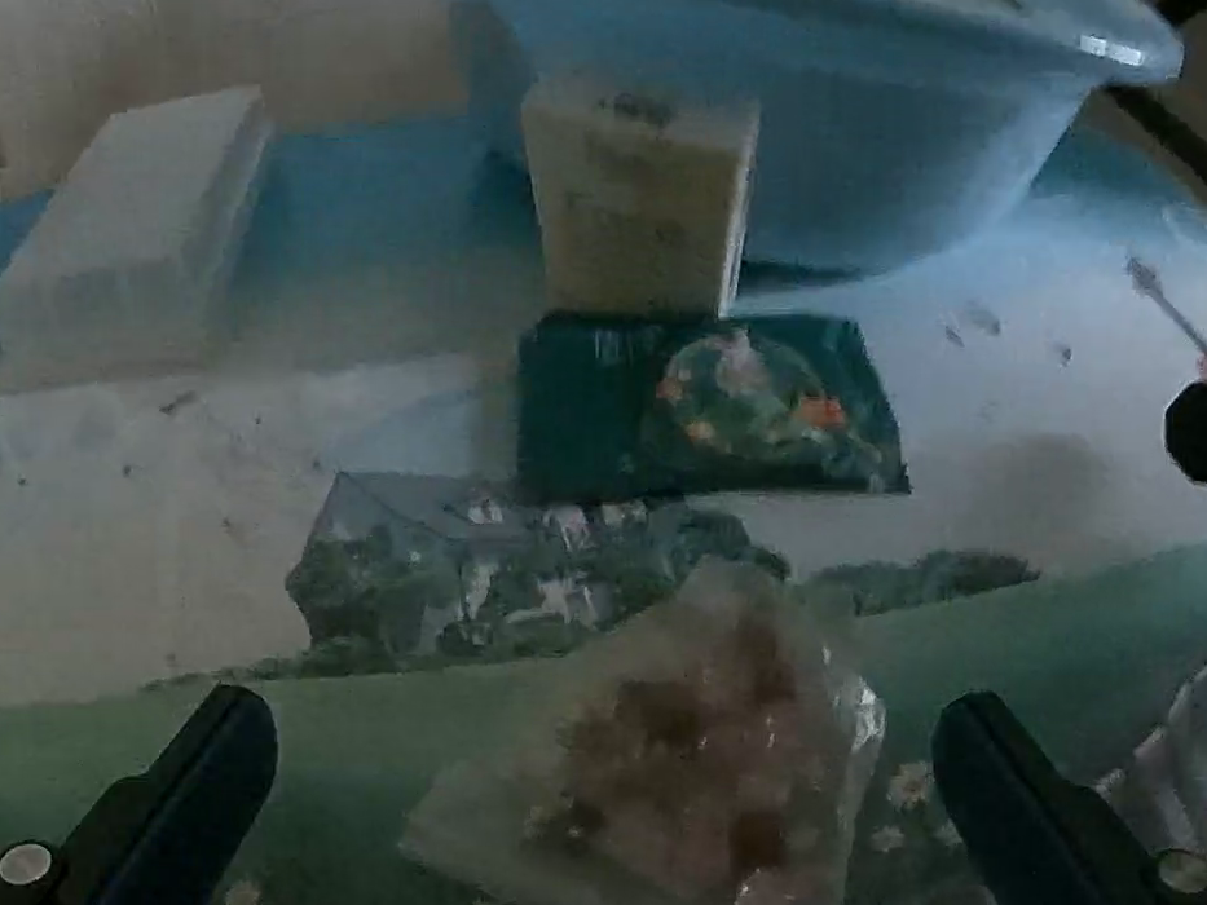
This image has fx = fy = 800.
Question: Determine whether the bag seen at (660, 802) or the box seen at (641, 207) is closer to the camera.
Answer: bag

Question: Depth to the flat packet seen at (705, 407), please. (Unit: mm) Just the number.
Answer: 164

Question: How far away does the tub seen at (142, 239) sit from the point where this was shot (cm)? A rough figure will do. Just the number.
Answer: 16

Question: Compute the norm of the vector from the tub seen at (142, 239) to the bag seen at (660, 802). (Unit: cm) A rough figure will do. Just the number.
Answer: 17

